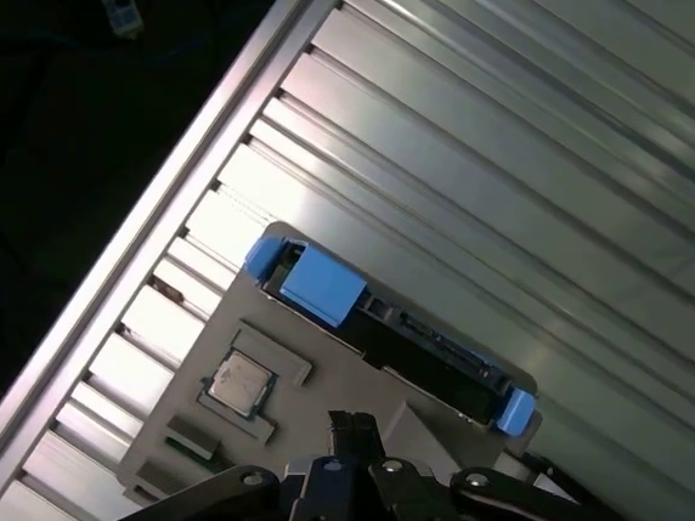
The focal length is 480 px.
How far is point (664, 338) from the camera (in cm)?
34.0
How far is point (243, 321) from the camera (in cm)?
32.4
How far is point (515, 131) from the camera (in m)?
0.344
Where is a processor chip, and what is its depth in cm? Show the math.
Location: (242, 381)
Opposite edges: (217, 369), (264, 398)
Span in pixels = √((264 - 217)² + (398 - 369)²) = 55 px
Physical span ≈ 3.6 cm
Depth = focal length · physical span / span in pixels = 480 · 3.6 / 55 = 31.4 cm
